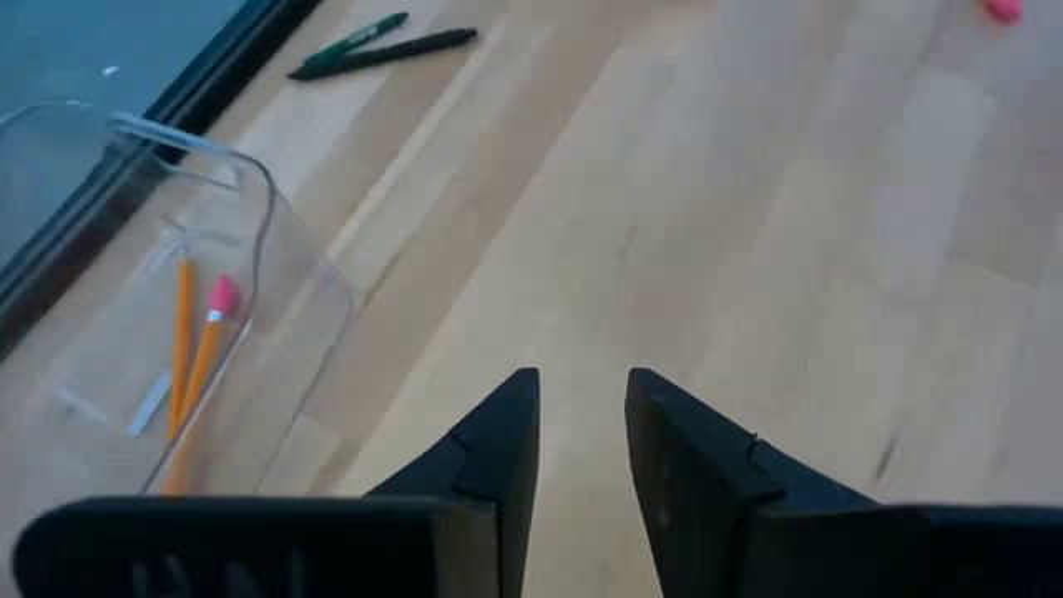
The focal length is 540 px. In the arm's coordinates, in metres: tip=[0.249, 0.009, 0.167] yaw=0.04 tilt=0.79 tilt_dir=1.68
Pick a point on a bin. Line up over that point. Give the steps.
Bin: at (249, 233)
Spot straight below the gripper: (582, 494)
Offset right in the picture ≈ -0.215 m
Offset up in the picture ≈ 0.167 m
Picture right, in the arm's axes = (cos(yaw), sin(yaw)) = (cos(0.04), sin(0.04)) = (0.999, 0.040)
Picture up, in the arm's axes = (-sin(yaw), cos(yaw)) = (-0.040, 0.999)
Move = offset right × picture right + offset up × picture up = -0.215 × (0.999, 0.040) + 0.167 × (-0.040, 0.999) = (-0.221, 0.158) m
Target = tip + move = (0.249, 0.009) + (-0.221, 0.158) = (0.028, 0.167) m
Length of the move = √((-0.221)² + 0.158²) = 0.272 m
Lined up to begin with (within 0.02 m)? 0.272 ≥ 0.02, so no
